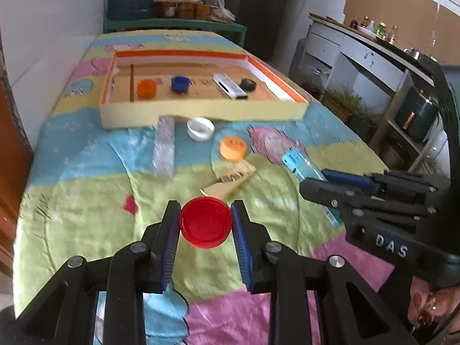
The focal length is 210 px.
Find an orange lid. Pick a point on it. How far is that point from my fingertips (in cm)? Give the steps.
Where the fingertips would meet: pixel (205, 206), depth ≈ 13.1 cm
Orange lid: pixel (233, 148), depth ≈ 22.4 cm
Forward = object depth - fingertip depth = 22.4 - 13.1 = 9.3 cm
Right of the fingertips ≈ 2.9 cm
Down from the fingertips ≈ -3.8 cm
Distance = sqrt(forward^2 + right^2 + down^2) = sqrt(9.3^2 + 2.9^2 + (-3.8)^2) = 10.5 cm
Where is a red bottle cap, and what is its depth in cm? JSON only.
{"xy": [206, 218], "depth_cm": 11.8}
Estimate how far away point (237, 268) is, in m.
0.140
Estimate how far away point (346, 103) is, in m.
1.208
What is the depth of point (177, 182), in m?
0.193
